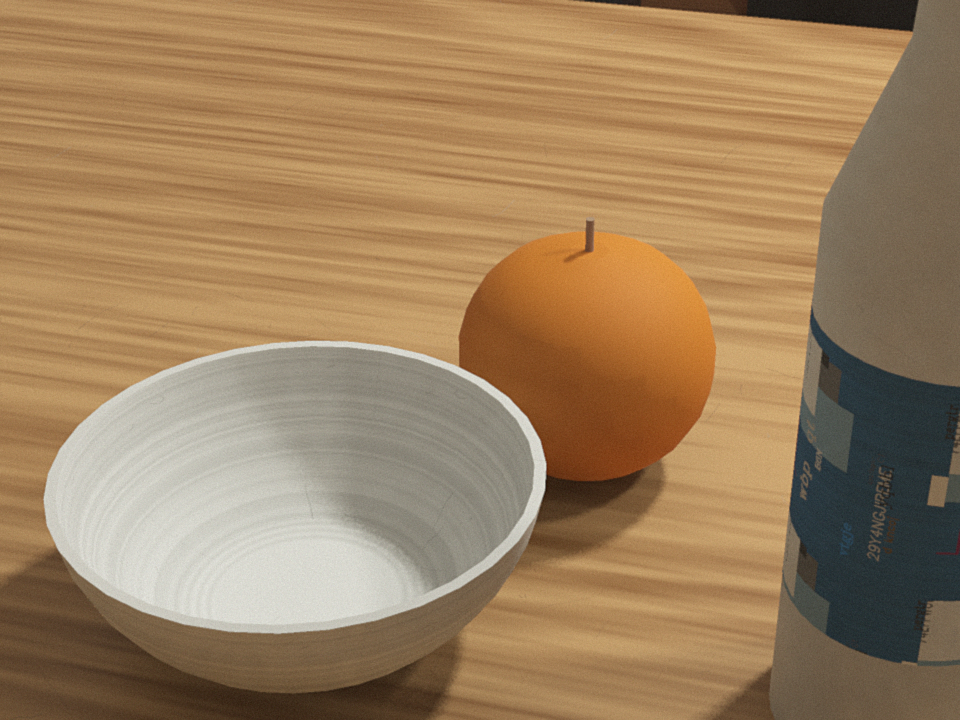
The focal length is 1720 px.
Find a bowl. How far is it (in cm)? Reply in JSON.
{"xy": [297, 510], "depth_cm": 49.6}
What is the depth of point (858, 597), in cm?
38.6
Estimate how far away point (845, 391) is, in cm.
36.6
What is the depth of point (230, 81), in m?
0.787
